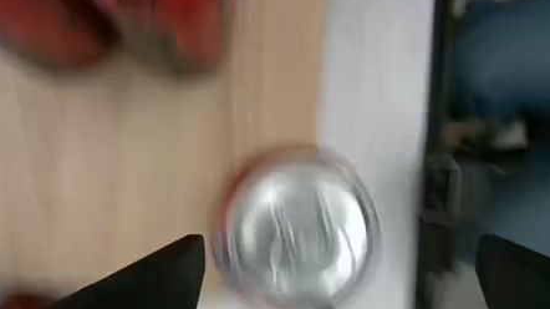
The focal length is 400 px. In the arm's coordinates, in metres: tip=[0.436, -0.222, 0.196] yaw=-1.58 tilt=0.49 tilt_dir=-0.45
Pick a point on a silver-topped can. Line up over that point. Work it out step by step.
Silver-topped can: at (299, 232)
Spot straight below the gripper: (265, 233)
Error right in the picture ~ 0.021 m
Error up in the picture ~ 0.001 m
Picture right, in the arm's axes = (cos(yaw), sin(yaw)) = (cos(-1.58), sin(-1.58)) = (-0.009, -1.000)
Picture up, in the arm's axes = (-sin(yaw), cos(yaw)) = (1.000, -0.009)
Move = error right * picture right + error up * picture up = 0.021 * (-0.009, -1.000) + 0.001 * (1.000, -0.009) = (0.001, -0.021) m
Target = tip + move = (0.436, -0.222) + (0.001, -0.021) = (0.437, -0.243) m
Length of the move = sqrt(0.001**2 + (-0.021)**2) = 0.021 m
Lined up before the move (within 0.02 m)? 0.021 >= 0.02, so no
